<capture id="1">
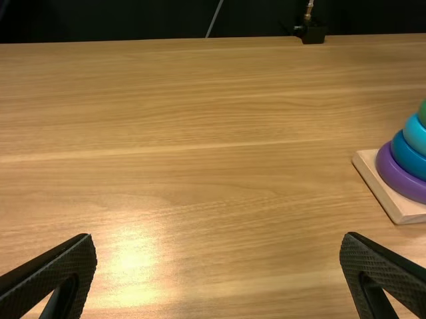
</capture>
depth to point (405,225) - 23.8 centimeters
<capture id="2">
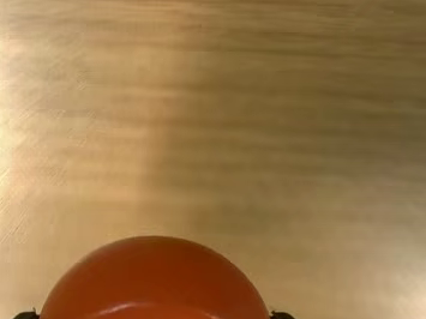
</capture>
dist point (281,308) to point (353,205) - 4.1 centimeters
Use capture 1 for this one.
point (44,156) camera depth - 29.7 centimeters
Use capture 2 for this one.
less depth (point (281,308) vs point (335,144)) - point (335,144)
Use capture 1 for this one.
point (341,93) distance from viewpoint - 40.4 centimeters
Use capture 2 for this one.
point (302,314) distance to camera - 15.3 centimeters
